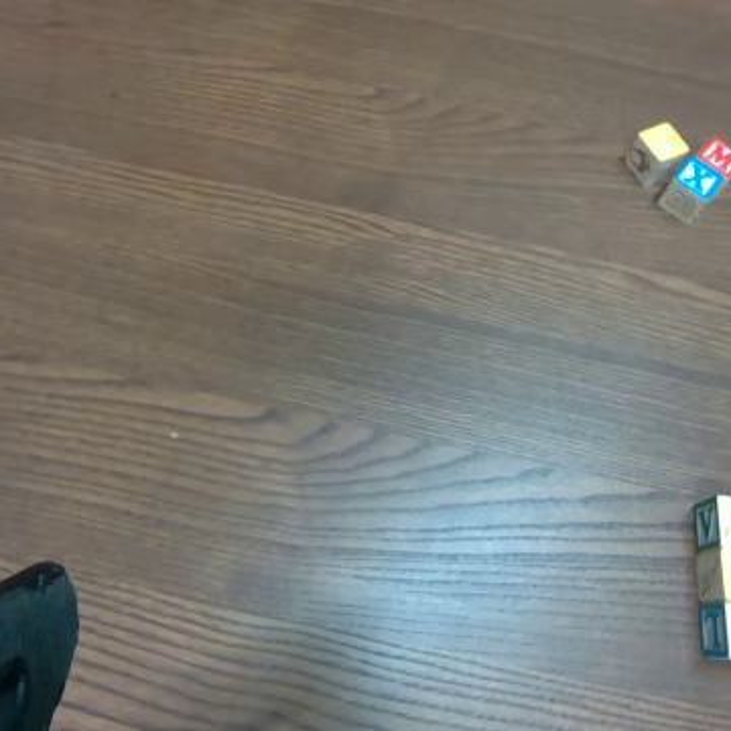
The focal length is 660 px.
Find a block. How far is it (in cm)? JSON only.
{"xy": [656, 153], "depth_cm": 49.2}
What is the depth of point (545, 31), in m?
0.57
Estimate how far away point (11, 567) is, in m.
0.37
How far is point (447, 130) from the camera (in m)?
0.52
